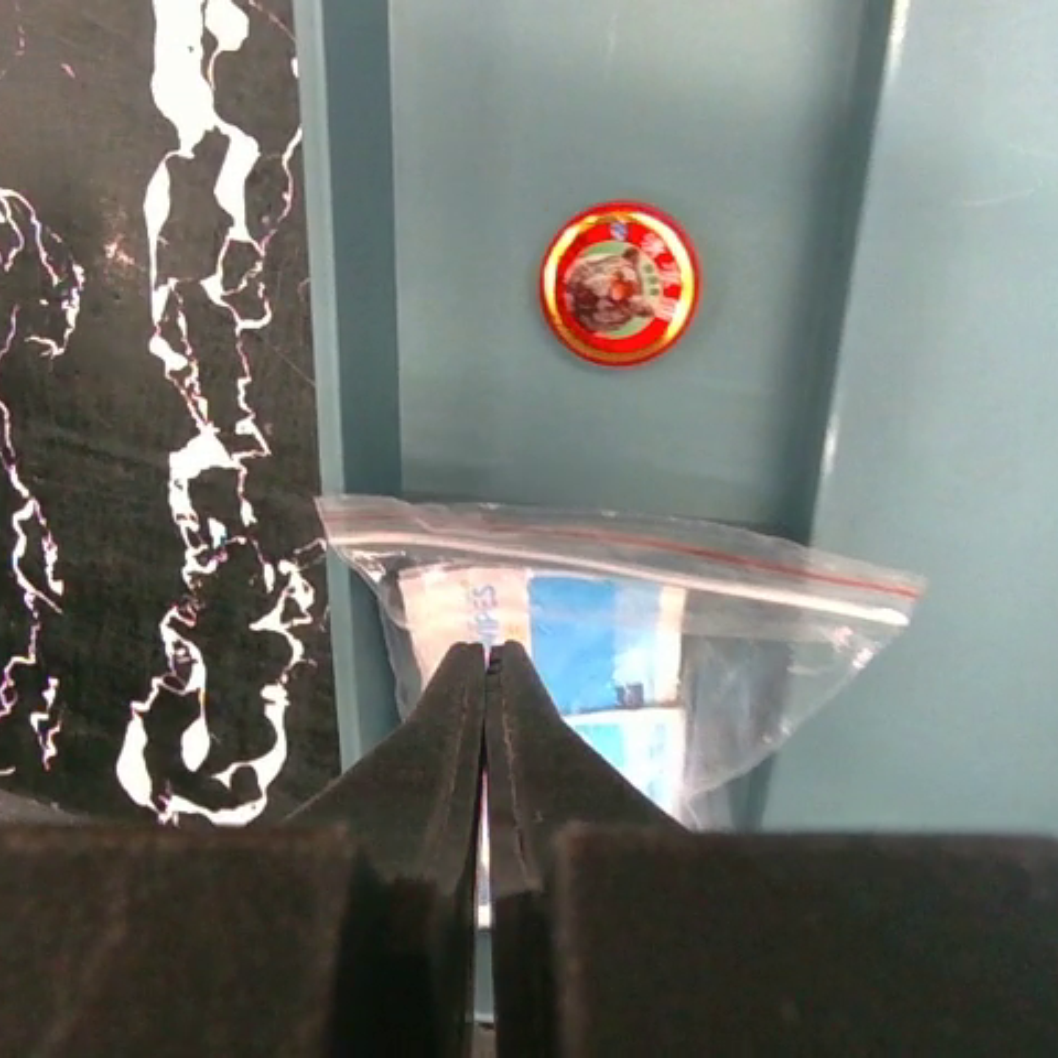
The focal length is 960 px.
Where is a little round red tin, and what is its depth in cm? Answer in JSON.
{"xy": [622, 258], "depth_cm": 15.3}
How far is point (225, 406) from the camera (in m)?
0.18
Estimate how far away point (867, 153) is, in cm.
14.6
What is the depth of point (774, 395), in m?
0.16
